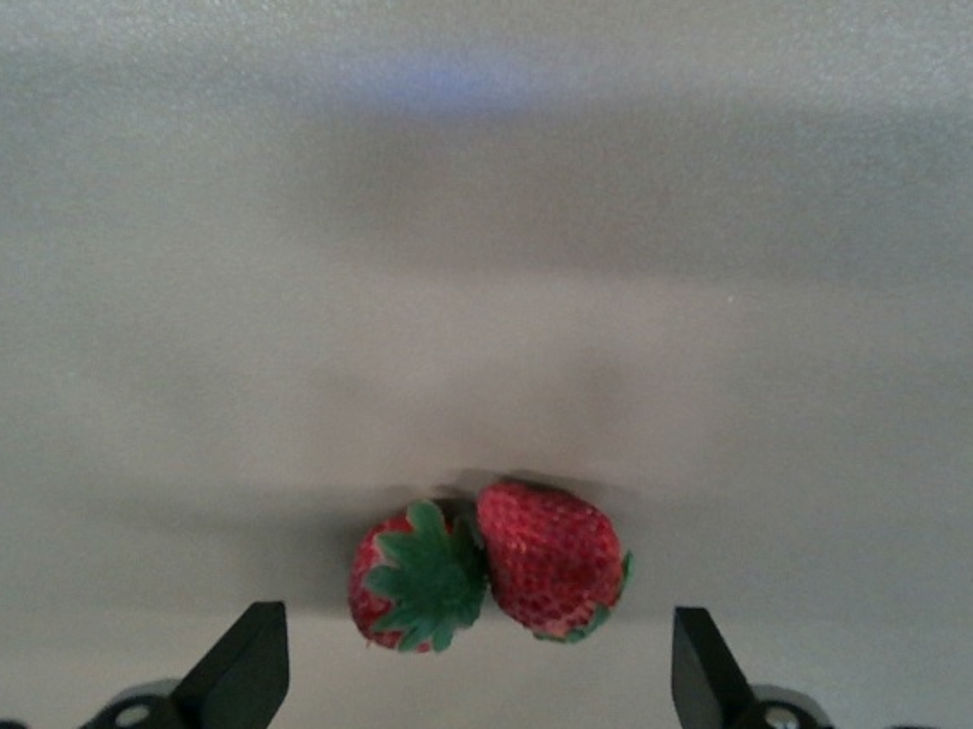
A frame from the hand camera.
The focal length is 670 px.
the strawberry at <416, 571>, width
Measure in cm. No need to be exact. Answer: 3 cm
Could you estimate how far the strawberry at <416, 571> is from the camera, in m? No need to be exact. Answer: 0.15 m
